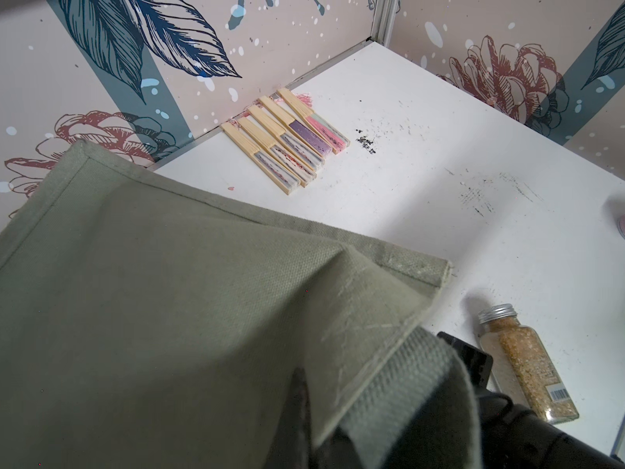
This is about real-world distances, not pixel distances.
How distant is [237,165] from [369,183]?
244mm

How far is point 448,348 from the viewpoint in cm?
8.0

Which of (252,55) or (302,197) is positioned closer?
(302,197)

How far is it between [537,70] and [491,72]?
0.086m

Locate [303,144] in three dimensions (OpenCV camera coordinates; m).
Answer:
(-0.018, -0.161, 0.500)

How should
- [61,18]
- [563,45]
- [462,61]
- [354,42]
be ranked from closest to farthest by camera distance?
[61,18]
[563,45]
[462,61]
[354,42]

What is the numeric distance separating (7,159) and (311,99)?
50.8 cm

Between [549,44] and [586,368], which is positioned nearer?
[586,368]

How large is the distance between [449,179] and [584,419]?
0.348m

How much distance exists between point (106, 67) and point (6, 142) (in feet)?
0.532

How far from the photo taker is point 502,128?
1.785ft

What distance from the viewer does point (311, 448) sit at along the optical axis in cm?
6.4

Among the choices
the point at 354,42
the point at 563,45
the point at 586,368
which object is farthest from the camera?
the point at 354,42

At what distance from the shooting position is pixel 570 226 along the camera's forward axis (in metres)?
0.438

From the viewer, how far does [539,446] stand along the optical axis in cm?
15.0

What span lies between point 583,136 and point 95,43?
87.3 cm

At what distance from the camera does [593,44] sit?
1.481ft

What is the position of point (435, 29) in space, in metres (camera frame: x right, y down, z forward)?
(0.294, -0.460, 0.624)

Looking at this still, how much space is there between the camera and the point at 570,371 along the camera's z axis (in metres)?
0.339

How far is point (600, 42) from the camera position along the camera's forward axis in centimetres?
44.3

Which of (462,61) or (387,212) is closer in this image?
(387,212)

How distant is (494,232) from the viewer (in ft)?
1.409

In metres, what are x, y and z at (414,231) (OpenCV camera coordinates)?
(0.165, -0.005, 0.428)
